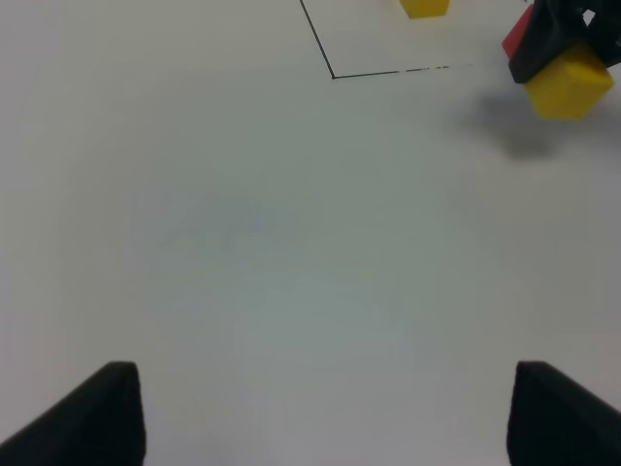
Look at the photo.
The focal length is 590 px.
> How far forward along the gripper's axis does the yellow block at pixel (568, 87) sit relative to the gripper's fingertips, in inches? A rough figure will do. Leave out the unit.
12
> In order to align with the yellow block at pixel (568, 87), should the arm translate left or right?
right
